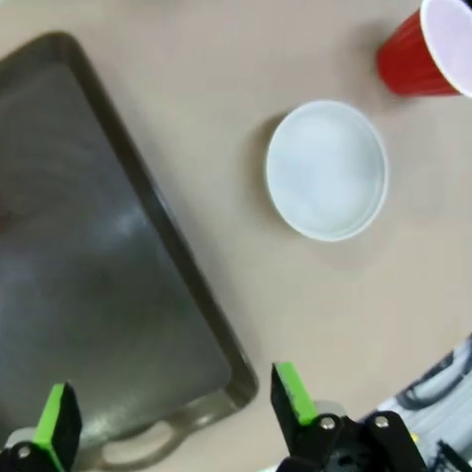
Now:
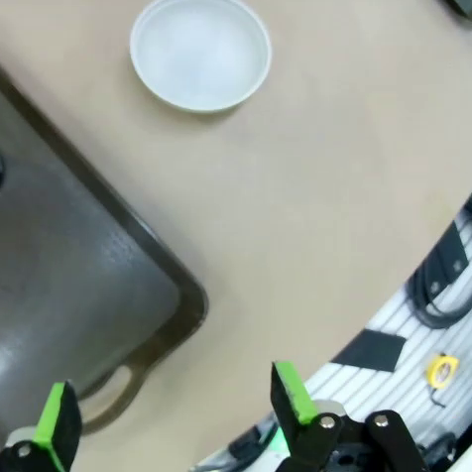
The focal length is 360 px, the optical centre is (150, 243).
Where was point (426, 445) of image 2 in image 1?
out of view
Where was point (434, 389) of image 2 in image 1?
hidden
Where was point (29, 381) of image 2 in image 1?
hidden
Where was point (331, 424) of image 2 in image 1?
on the gripper
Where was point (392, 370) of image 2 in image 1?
hidden
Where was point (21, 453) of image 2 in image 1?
on the gripper
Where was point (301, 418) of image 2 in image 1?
on the gripper
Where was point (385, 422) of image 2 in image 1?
on the gripper
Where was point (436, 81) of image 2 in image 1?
out of view
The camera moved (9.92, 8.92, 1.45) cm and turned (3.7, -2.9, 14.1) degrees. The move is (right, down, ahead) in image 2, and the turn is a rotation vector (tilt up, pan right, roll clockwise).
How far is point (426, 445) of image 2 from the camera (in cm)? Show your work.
Same point in image 1: out of view, so can't triangulate
Depth: about 51.5 cm
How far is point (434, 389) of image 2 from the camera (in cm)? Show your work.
Same point in image 1: hidden, so can't triangulate
Depth: about 50.5 cm
